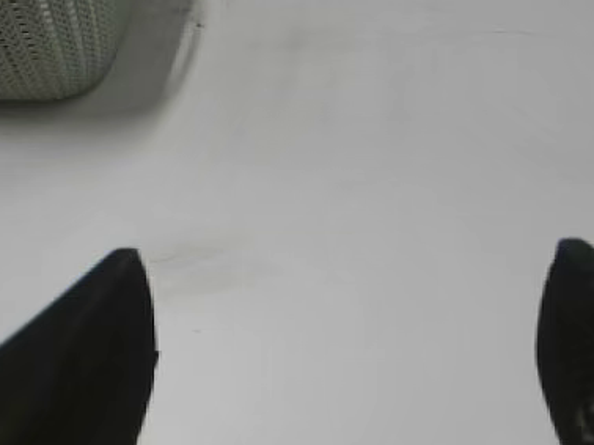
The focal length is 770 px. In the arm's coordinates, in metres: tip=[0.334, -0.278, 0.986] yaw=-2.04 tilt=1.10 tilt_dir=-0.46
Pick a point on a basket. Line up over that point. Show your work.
Basket: pixel (25, 33)
Where the gripper would land: below the picture
Offset right in the picture ~ -0.142 m
Offset up in the picture ~ 0.197 m
Picture right, in the arm's axes = (cos(yaw), sin(yaw)) = (cos(-2.04), sin(-2.04)) = (-0.452, -0.892)
Picture up, in the arm's axes = (-sin(yaw), cos(yaw)) = (0.892, -0.452)
Move = offset right * picture right + offset up * picture up = -0.142 * (-0.452, -0.892) + 0.197 * (0.892, -0.452) = (0.240, 0.038) m
Goal = tip + move = (0.334, -0.278) + (0.240, 0.038) = (0.574, -0.240) m
Length of the move = sqrt(0.240**2 + 0.038**2) = 0.243 m
Already lined up (within 0.02 m)? 0.243 >= 0.02, so no
